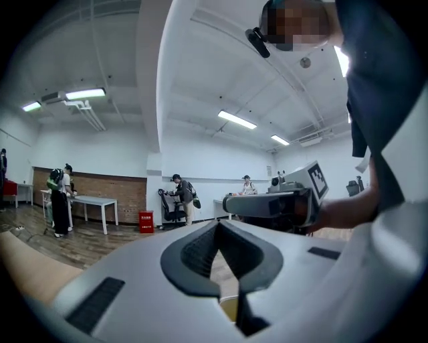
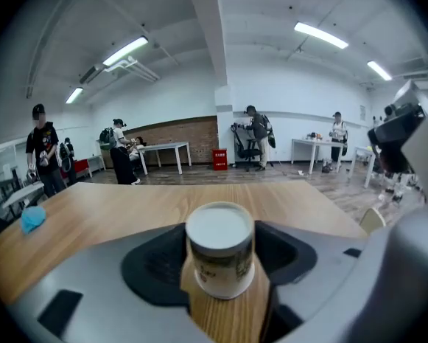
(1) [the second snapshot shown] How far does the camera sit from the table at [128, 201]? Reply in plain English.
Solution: The z-distance from the camera to the table at [128, 201] is 0.31 metres.
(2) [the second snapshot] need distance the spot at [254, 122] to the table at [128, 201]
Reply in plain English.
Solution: The distance from the spot at [254, 122] to the table at [128, 201] is 2.67 metres.
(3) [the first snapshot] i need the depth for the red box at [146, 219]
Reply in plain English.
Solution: Relative to the camera, the red box at [146, 219] sits at a depth of 2.05 metres.
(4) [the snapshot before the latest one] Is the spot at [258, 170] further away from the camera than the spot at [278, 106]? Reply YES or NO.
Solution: YES.
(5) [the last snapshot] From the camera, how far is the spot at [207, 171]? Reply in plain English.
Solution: From where the picture was taken, the spot at [207, 171] is about 2.84 metres away.
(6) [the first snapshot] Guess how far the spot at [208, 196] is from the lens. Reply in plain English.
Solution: The spot at [208, 196] is at a depth of 3.39 metres.
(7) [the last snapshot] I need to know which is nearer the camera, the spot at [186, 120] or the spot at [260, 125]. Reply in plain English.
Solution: For the spot at [186, 120] versus the spot at [260, 125], closer to the camera is the spot at [260, 125].
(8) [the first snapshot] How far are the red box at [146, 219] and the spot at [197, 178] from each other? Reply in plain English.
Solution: The direct distance between the red box at [146, 219] and the spot at [197, 178] works out to 1.91 metres.
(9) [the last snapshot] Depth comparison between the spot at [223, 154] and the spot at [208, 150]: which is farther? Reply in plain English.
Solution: Of the spot at [223, 154] and the spot at [208, 150], the camera is farther from the spot at [208, 150].
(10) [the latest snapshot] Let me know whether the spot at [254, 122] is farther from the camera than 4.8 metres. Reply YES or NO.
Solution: NO.
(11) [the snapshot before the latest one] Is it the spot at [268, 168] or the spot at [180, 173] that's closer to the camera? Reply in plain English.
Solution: Comparing the spot at [268, 168] and the spot at [180, 173], the smaller distance from the camera belongs to the spot at [180, 173].
